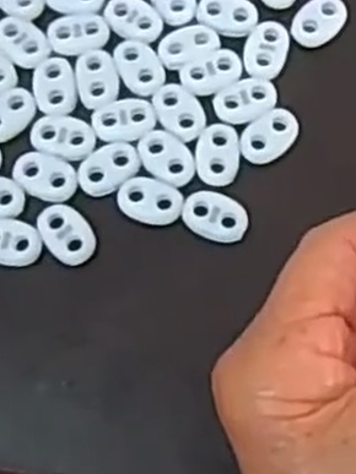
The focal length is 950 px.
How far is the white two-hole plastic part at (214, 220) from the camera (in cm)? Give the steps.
Opposite edges: (181, 217), (248, 217)
Actual span ≈ 2.3 cm
Apparent span = 248 - 181 = 67 px
Depth = focal length * actual span / apparent span = 950 * 2.3 / 67 = 32.6 cm
